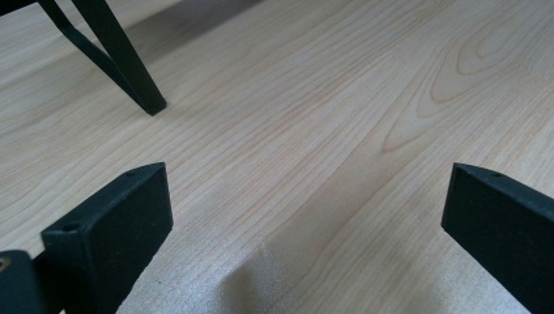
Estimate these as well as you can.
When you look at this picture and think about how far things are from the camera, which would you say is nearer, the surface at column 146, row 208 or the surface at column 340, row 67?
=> surface at column 146, row 208
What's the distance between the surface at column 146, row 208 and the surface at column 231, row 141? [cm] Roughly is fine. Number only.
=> 14
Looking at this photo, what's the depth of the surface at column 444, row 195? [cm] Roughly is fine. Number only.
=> 16
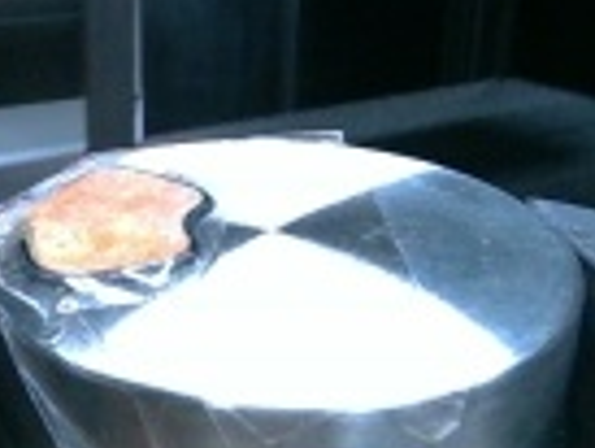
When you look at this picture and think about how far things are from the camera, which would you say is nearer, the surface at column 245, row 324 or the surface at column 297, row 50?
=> surface at column 245, row 324
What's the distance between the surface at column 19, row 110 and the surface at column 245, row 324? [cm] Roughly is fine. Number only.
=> 187
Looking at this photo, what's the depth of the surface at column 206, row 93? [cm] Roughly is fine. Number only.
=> 213
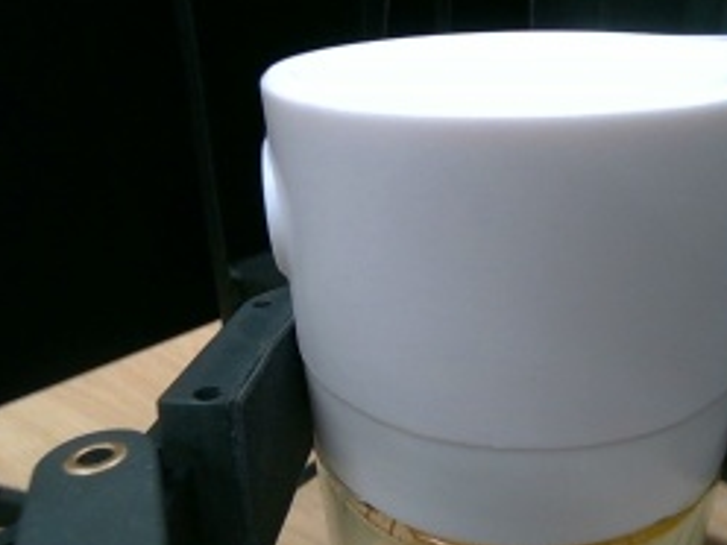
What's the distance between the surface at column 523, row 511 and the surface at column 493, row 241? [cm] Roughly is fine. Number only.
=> 3
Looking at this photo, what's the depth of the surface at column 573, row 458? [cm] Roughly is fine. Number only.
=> 6
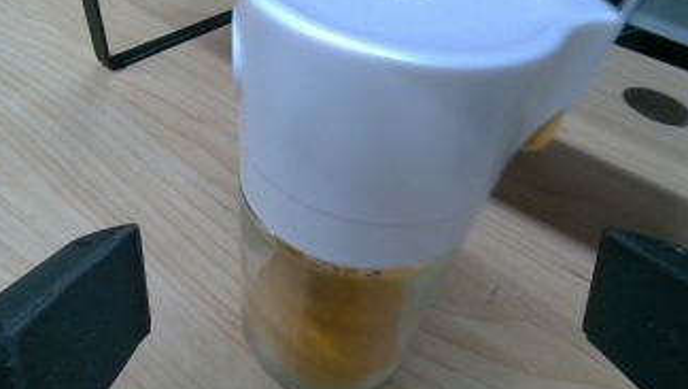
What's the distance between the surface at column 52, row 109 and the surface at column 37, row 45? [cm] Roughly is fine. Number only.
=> 9
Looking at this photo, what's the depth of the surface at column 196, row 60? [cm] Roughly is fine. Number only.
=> 36
